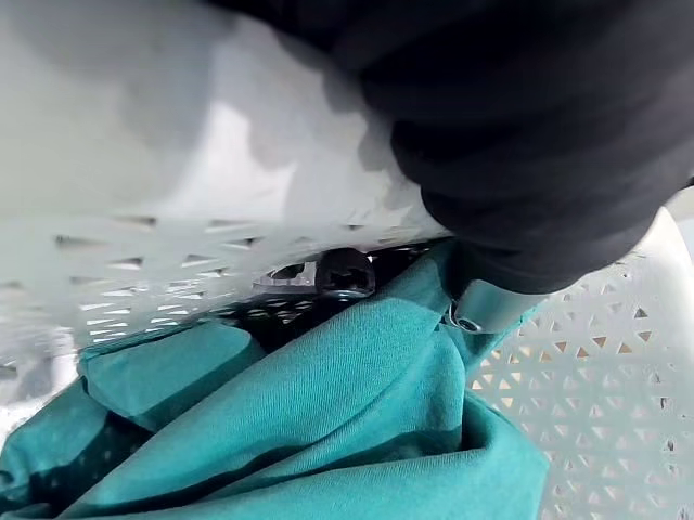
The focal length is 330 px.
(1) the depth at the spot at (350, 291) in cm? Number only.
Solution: 9.1
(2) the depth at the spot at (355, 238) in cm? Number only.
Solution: 8.1
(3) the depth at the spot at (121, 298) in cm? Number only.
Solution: 8.3
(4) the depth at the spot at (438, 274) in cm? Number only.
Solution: 9.7
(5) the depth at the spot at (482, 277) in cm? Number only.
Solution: 8.3
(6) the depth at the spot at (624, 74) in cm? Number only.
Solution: 3.9
